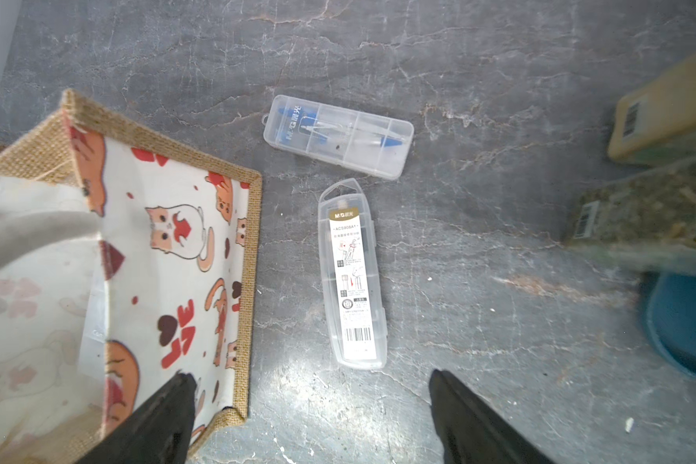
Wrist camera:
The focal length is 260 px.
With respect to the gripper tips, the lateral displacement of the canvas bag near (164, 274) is 8.9 centimetres to the left.
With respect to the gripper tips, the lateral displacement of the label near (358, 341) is 3.4 centimetres to the right.
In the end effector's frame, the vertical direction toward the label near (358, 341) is down.
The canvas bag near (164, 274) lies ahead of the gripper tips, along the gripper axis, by 6.7 centimetres.
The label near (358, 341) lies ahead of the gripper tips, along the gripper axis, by 8.8 centimetres.
